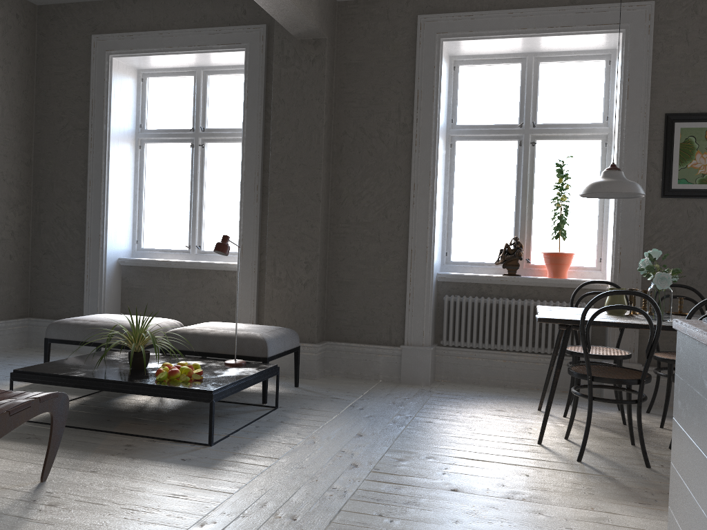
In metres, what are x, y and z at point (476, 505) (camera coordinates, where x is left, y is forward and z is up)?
(-0.41, 2.59, -1.02)

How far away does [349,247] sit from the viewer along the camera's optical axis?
16.8ft

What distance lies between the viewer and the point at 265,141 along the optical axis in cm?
529

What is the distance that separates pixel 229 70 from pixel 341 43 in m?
1.31

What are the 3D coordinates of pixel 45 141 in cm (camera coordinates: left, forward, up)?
(321, 587, 118)

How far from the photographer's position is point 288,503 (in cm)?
254

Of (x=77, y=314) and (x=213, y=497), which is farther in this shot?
(x=77, y=314)

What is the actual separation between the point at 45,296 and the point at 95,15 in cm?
270

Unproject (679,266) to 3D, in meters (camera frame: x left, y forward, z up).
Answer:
(-2.19, 4.48, -0.01)

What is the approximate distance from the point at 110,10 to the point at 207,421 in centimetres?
413

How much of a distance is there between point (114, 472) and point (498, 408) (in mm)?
2497

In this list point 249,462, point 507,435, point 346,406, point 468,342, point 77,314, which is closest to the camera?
point 249,462

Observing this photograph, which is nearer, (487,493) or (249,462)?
(487,493)

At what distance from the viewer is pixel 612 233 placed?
4591 mm

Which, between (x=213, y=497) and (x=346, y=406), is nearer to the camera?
(x=213, y=497)

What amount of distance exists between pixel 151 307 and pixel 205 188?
125cm

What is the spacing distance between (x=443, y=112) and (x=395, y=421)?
2.61 metres

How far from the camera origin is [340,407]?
412 cm

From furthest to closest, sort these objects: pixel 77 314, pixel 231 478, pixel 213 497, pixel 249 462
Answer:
pixel 77 314, pixel 249 462, pixel 231 478, pixel 213 497

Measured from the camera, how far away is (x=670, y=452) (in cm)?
343

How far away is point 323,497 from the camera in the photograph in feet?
8.56

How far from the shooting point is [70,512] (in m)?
2.37

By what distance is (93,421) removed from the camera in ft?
11.7
